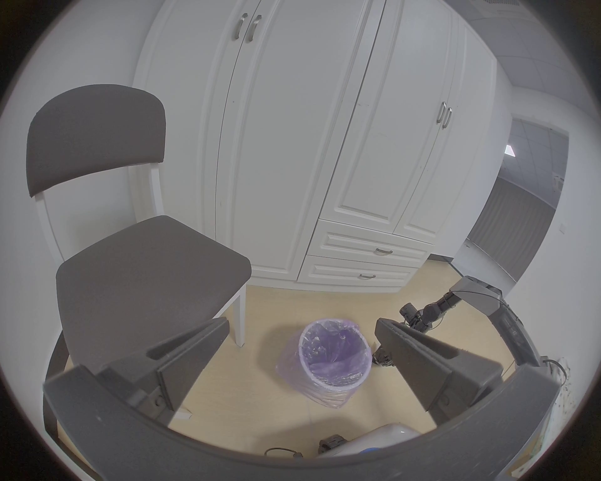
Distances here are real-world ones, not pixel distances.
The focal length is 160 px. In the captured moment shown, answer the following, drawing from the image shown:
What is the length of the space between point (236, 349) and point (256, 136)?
767mm

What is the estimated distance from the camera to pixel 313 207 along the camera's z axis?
0.614m

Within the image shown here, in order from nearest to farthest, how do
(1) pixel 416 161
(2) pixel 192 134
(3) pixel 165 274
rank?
(3) pixel 165 274, (2) pixel 192 134, (1) pixel 416 161

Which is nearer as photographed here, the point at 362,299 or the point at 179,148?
the point at 179,148

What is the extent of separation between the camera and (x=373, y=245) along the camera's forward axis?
2.466ft

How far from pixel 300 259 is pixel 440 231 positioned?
0.848 meters

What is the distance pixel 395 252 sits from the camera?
0.799 m

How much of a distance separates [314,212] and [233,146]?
0.374 meters

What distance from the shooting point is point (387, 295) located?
1022 mm

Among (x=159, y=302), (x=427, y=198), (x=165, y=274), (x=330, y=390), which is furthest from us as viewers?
(x=427, y=198)

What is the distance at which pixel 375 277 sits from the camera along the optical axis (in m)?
0.899

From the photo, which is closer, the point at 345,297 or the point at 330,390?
the point at 330,390

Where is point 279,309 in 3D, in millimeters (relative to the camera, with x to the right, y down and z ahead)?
(-97, 334, 755)

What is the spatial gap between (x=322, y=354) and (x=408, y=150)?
827mm

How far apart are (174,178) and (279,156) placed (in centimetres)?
39.2

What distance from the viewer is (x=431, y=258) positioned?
1760 millimetres

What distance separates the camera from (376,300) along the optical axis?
954mm

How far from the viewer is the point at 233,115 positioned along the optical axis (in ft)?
1.311

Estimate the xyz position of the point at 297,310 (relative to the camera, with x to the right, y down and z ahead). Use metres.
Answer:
(-0.009, 0.346, 0.777)

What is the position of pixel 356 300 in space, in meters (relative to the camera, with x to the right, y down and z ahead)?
(0.346, 0.358, 0.922)

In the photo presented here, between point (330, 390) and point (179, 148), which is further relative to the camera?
point (179, 148)

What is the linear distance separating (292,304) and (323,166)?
0.655 meters

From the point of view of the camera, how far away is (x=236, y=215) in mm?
593
